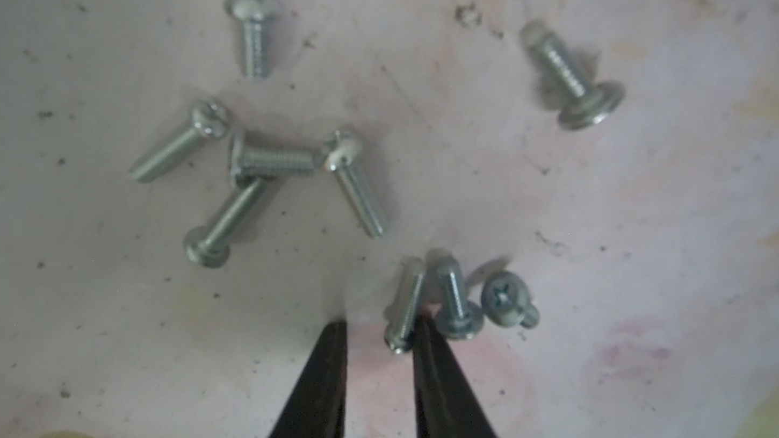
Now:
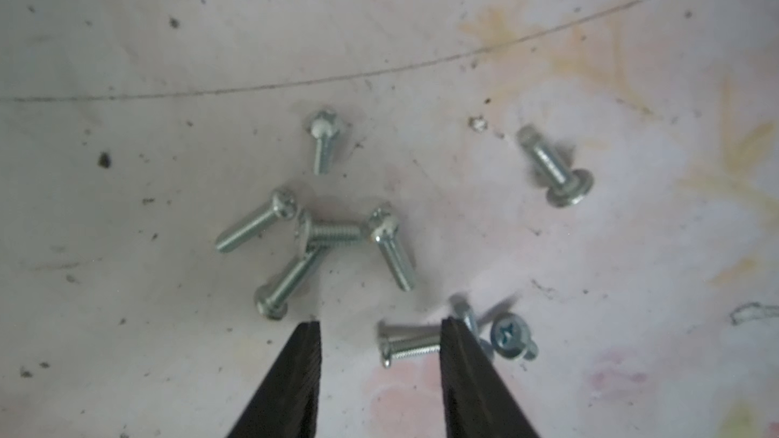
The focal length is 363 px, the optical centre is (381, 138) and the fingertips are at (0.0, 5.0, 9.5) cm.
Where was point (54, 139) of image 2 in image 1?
out of view
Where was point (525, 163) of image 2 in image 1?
[531, 74]
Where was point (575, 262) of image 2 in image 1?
[592, 210]
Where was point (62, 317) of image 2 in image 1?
out of view
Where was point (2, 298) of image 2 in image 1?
out of view
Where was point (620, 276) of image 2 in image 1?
[649, 230]
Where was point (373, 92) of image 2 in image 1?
out of view
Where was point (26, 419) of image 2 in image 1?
out of view
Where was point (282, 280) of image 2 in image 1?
[218, 220]
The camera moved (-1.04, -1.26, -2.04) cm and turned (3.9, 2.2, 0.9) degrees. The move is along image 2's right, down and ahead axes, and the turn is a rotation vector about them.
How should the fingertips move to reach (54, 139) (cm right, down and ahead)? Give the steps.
Same point in image 1: out of view, so can't triangulate
Estimated depth ~ 8.0 cm
Right of the camera = (x - centre x) * depth / focal length = (54 - 381) * 8.0 / 363 = -7.2 cm
Down from the camera = (y - centre y) * depth / focal length = (139 - 138) * 8.0 / 363 = 0.0 cm
From the fingertips = (right, down, depth) - fingertips = (-7.2, 0.0, 8.0) - (0.0, 5.0, 9.5) = (-7.2, -5.0, -1.5) cm
Between the fingers? no
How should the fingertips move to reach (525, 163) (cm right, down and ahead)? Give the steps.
Same point in image 1: (531, 74)
Lens distortion: small, but non-square pixels can throw off triangulation
Estimated depth ~ 9.0 cm
Right of the camera = (x - centre x) * depth / focal length = (525 - 381) * 9.0 / 363 = 3.6 cm
Down from the camera = (y - centre y) * depth / focal length = (163 - 138) * 9.0 / 363 = 0.6 cm
From the fingertips = (right, down, depth) - fingertips = (3.6, 0.6, 9.0) - (0.0, 5.0, 9.5) = (3.6, -4.4, -0.5) cm
Between the fingers? no
